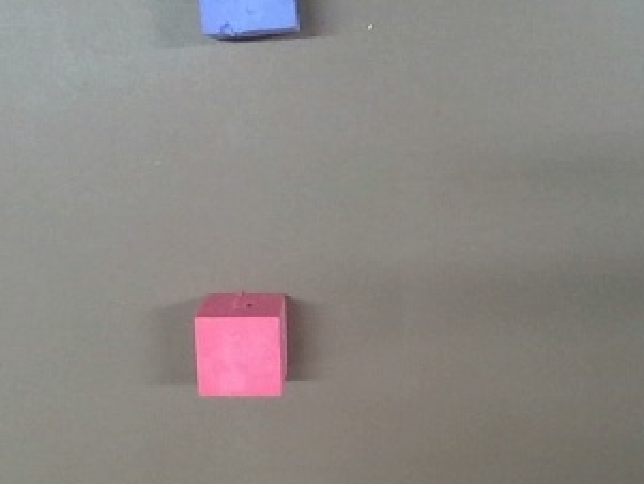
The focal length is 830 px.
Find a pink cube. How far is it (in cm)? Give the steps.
Position in the image: (240, 326)
Opposite edges: (240, 294), (240, 397)
Span in pixels = 397 - 294 = 103 px
Physical span ~ 7.5 cm
Distance = focal length * physical span / span in pixels = 830 * 7.5 / 103 = 60.4 cm
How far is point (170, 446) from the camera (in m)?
0.66
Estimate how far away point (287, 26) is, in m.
0.54
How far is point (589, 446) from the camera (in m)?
0.65
